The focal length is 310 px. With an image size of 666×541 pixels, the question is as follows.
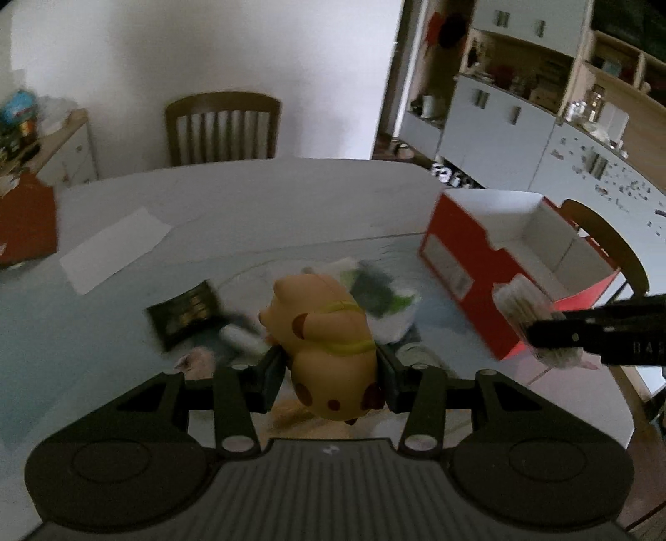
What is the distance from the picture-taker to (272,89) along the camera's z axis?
1.071 metres

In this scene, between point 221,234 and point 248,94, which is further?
point 248,94

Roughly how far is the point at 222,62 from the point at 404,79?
2.314 meters

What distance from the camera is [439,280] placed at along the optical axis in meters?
0.415

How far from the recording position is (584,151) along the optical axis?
1298mm

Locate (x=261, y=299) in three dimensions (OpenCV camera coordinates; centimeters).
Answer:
(-7.8, 2.4, 34.9)

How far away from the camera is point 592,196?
52.36 inches

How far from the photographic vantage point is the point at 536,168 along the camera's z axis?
65.77 inches

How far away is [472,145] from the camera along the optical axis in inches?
84.67

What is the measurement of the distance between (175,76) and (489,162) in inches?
84.37

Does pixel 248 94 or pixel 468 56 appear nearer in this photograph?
pixel 248 94

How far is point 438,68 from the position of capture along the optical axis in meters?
2.401

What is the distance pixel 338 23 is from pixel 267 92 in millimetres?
415

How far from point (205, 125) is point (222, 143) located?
110 millimetres

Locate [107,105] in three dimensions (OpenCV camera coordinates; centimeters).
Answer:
(-84.3, -65.6, 82.1)

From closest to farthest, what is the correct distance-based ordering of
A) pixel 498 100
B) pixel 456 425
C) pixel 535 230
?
pixel 456 425
pixel 535 230
pixel 498 100

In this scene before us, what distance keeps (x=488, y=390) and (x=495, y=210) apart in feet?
1.489

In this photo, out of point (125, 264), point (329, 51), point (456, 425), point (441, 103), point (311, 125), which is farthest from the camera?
point (441, 103)

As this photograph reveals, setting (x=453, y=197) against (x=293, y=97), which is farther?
(x=293, y=97)

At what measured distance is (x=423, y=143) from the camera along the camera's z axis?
2.696 metres

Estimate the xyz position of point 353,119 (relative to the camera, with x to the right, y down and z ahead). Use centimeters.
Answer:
(10.7, -72.4, 129.4)

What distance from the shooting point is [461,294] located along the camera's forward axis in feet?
1.240

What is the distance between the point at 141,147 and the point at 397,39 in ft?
8.710
